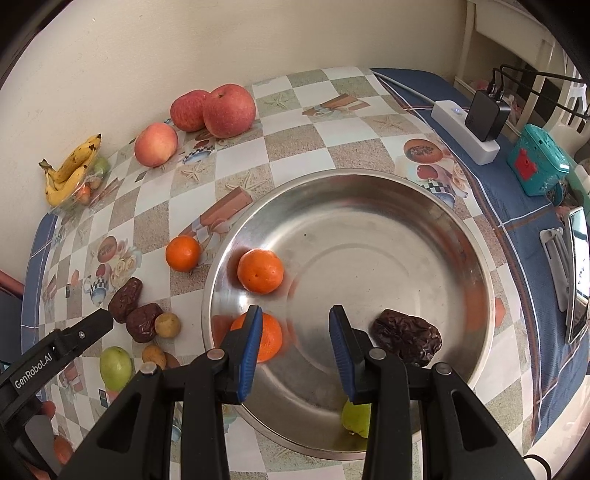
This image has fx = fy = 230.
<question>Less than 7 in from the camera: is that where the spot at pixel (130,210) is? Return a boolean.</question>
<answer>false</answer>
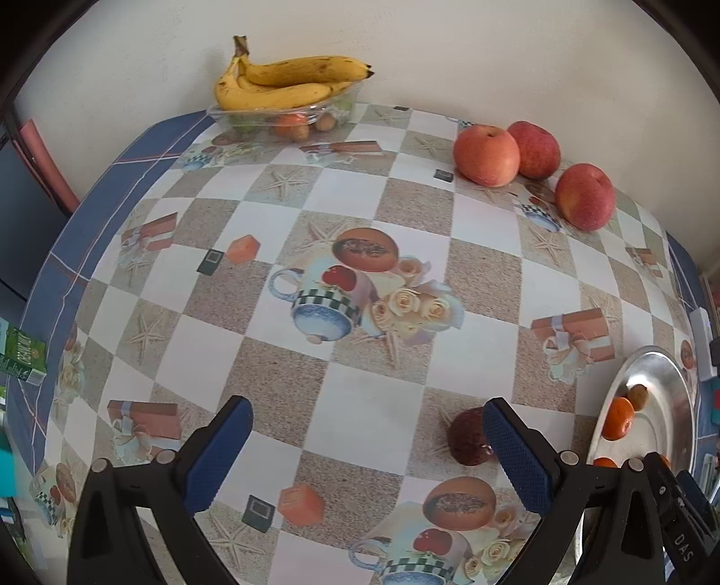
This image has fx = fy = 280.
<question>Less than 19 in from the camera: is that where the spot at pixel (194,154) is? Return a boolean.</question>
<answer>true</answer>
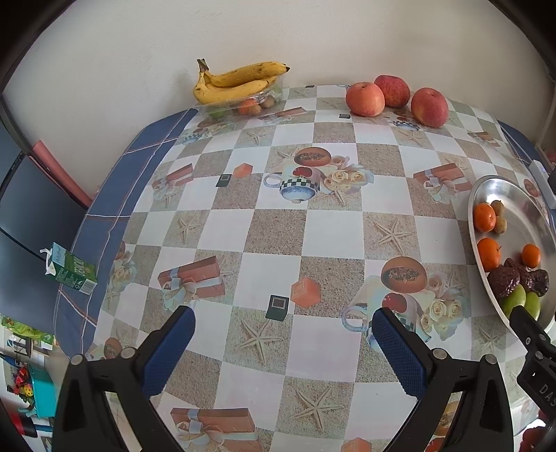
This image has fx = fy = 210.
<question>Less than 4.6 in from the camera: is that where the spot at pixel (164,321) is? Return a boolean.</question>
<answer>false</answer>
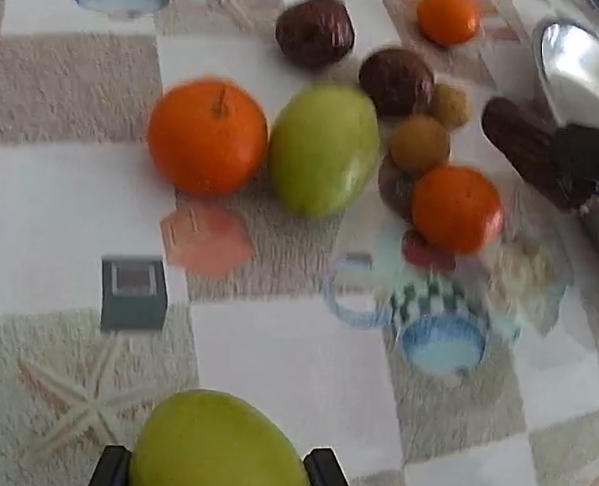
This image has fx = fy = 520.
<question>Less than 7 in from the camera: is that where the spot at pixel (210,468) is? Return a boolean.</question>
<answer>true</answer>
